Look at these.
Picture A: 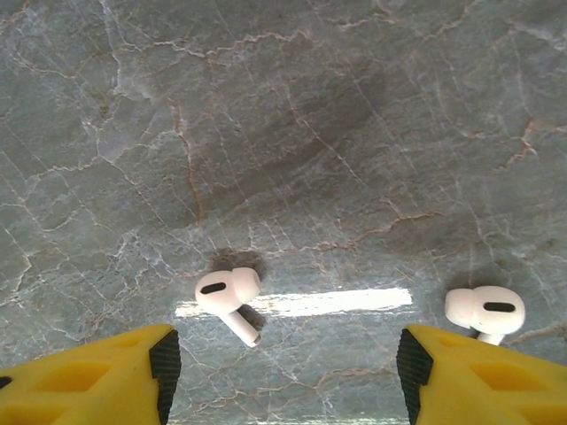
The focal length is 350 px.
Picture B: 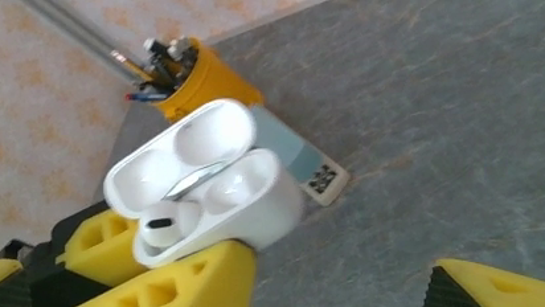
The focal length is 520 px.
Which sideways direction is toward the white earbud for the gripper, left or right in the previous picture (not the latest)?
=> Right
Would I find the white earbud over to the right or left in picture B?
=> Left
